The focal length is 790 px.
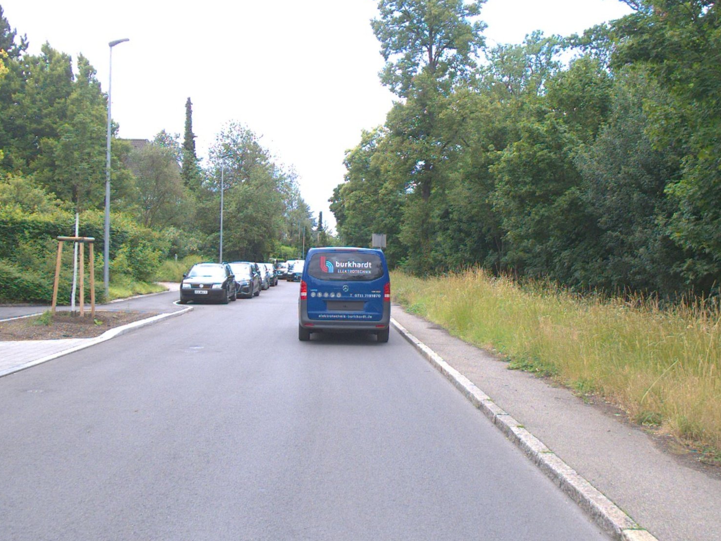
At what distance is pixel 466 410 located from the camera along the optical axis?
8.57 meters

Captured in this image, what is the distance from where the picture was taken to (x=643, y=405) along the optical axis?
779 centimetres

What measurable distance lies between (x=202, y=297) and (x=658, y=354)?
2128 cm

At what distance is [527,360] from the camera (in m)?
12.2

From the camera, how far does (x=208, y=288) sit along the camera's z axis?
28.3 meters

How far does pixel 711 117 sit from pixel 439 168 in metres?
28.4

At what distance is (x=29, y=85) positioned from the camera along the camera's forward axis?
43.8 metres

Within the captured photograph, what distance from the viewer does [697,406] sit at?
7.03 meters

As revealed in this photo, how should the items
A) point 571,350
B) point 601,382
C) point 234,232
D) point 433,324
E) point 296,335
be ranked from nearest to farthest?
point 601,382 → point 571,350 → point 296,335 → point 433,324 → point 234,232

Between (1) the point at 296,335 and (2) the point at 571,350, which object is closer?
(2) the point at 571,350

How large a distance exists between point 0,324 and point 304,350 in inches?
266

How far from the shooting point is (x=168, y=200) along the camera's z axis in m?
52.7

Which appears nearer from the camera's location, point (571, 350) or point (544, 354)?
point (571, 350)

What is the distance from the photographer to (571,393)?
30.8 ft

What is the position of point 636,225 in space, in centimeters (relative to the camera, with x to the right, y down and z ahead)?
(848, -131, 2420)

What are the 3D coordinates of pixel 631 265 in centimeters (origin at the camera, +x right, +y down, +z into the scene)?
(937, -15, 2717)

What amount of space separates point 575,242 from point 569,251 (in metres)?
2.11

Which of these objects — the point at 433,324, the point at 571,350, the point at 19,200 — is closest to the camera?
the point at 571,350

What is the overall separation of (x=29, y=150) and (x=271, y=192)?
28423 millimetres

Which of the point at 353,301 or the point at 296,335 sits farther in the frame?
the point at 296,335

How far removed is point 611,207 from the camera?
26.1 metres

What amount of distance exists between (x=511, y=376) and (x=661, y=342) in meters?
2.17

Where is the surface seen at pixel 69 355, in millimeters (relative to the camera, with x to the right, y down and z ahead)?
(-4772, 1321, 12947)
